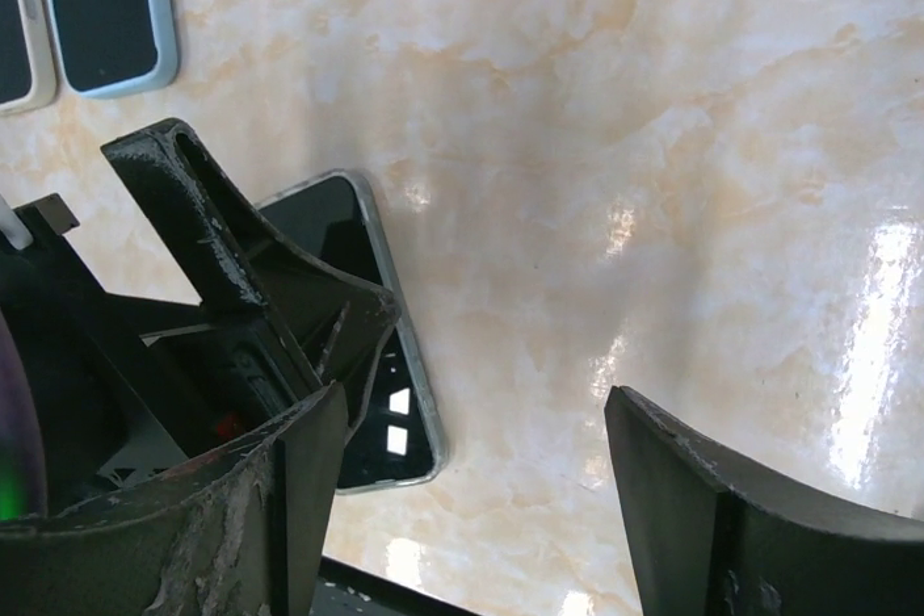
Does the right side of the frame lie nearer to the phone near (113,33) than the left side does?
no
Would pulling the phone near (113,33) to the left bring it closer to the centre of the photo?
no
